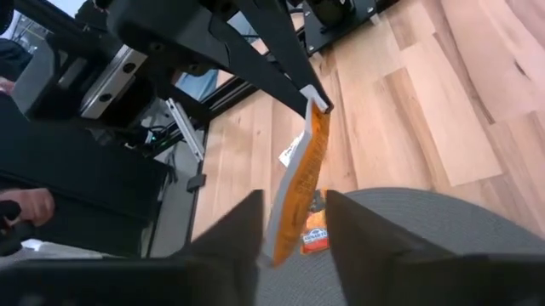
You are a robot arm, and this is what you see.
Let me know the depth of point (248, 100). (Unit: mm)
592 millimetres
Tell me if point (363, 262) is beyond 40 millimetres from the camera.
Yes
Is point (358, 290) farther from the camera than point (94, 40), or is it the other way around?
Point (94, 40)
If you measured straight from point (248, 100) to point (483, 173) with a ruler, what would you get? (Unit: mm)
439 millimetres
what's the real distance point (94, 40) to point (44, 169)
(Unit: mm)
2228 millimetres
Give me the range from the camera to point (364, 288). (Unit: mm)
74 millimetres
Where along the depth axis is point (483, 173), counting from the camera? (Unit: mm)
252 millimetres
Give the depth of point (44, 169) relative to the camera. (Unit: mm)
1830 millimetres
